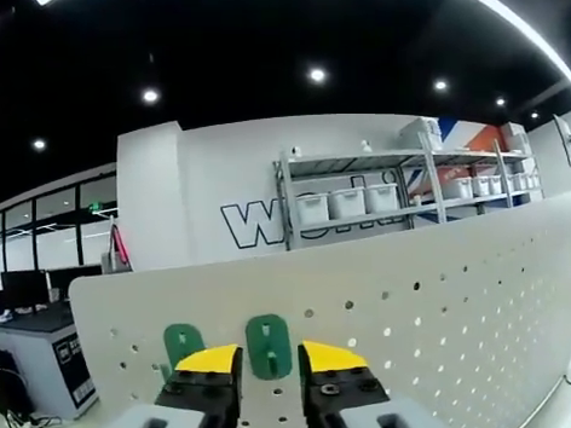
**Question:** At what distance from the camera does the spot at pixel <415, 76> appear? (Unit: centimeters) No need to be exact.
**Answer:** 266 cm

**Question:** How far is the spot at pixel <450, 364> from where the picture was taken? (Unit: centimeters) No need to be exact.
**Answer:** 15 cm

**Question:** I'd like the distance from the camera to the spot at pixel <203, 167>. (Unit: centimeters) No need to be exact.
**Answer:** 261 cm

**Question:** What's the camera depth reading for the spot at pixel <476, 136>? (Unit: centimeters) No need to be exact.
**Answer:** 321 cm

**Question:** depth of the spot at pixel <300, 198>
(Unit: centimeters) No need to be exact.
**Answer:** 209 cm

